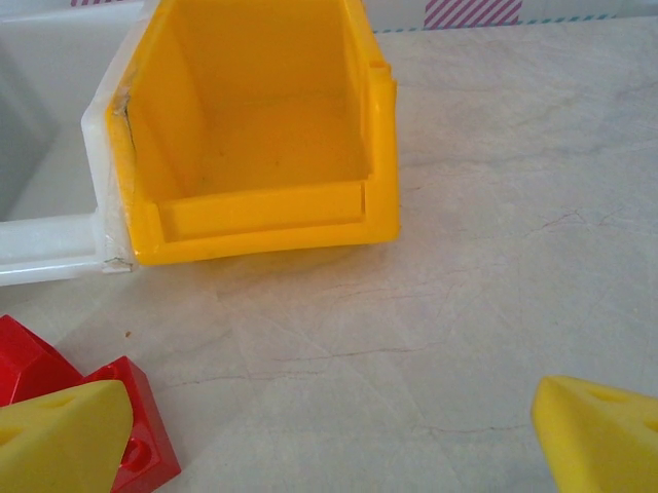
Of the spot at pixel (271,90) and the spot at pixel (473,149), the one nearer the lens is the spot at pixel (473,149).
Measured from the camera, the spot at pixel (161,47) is 22 centimeters away.
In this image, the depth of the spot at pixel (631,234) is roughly 20 centimeters.
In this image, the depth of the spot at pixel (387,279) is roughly 20 centimeters.
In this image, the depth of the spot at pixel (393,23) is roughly 39 centimeters.
